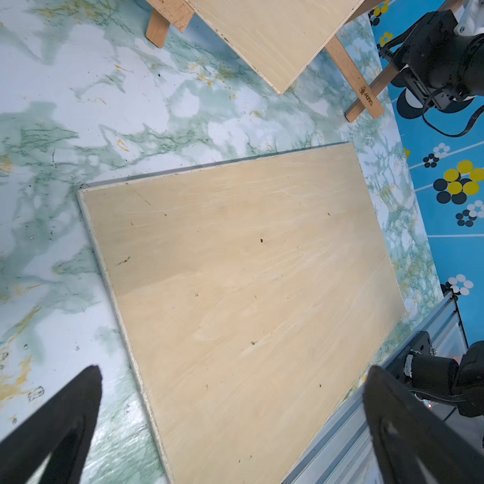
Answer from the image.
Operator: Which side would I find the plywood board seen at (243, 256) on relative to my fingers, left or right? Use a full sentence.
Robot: Horizontally, the plywood board seen at (243, 256) is offset from the gripper to the right.
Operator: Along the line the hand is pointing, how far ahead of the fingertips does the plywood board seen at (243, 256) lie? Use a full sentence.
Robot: Along the gripper's pointing direction, the plywood board seen at (243, 256) lies ahead of the fingertips by 184 millimeters.
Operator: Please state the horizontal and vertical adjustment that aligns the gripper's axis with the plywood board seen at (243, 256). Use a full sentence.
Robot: To center the plywood board seen at (243, 256) on the tool axis, the gripper moves 17 millimeters right and 69 millimeters down.
